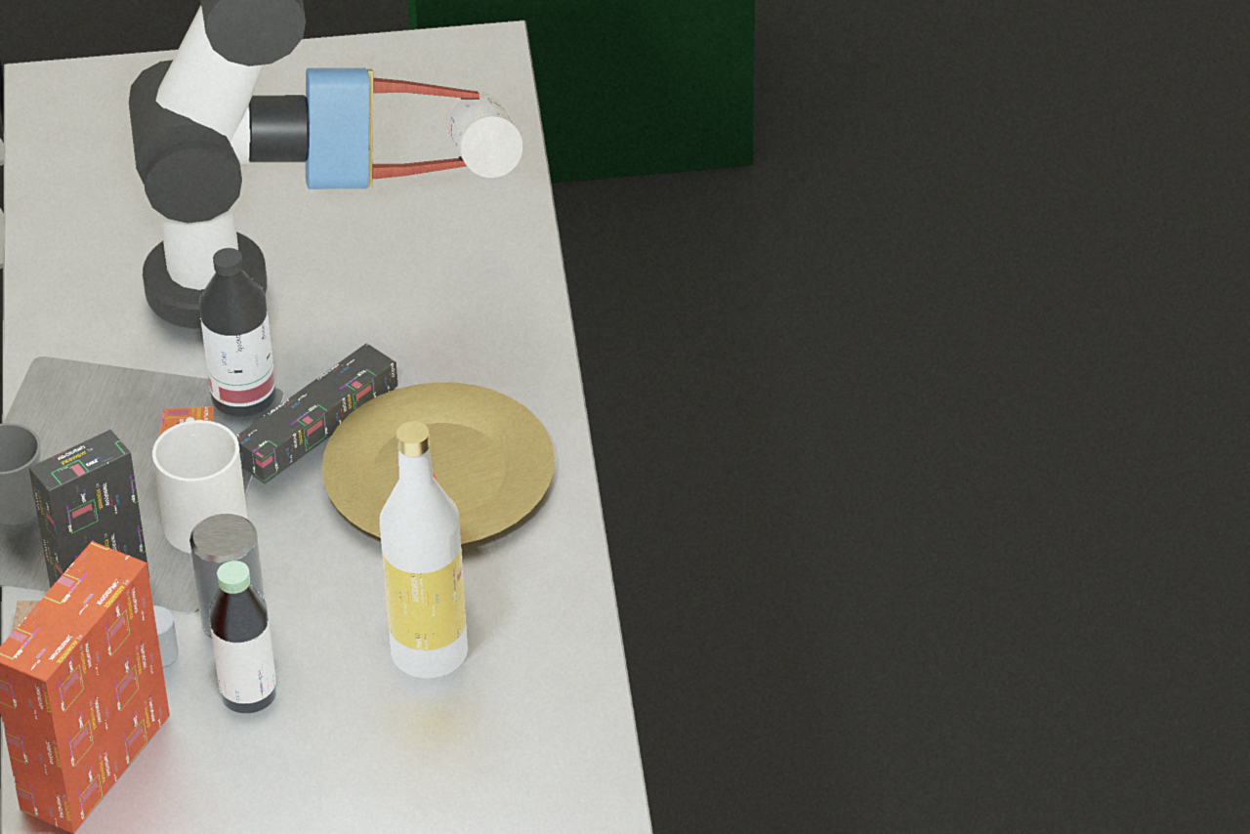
The image puts the bottle @ (241, 642) at a depth of 357 centimeters.
The camera is separated from the box @ (314, 411) by 388 centimeters.
The vector from the box @ (314, 411) to the surface at (215, 437) has a length of 14 centimeters.
The distance between the lens and the surface at (401, 14) is 582 centimeters.
